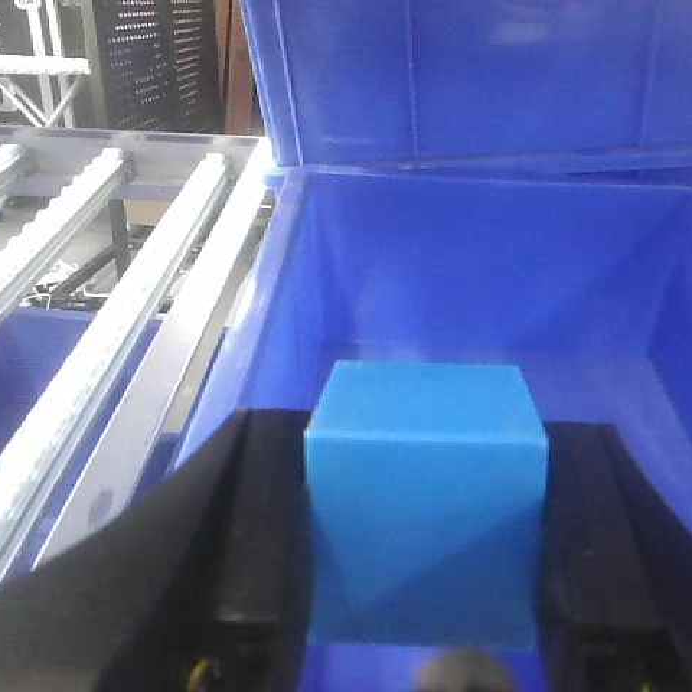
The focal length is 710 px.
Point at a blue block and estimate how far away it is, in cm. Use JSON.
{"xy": [426, 503], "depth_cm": 10.2}
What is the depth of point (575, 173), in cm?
61.8
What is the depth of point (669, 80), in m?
0.583
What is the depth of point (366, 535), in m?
0.104
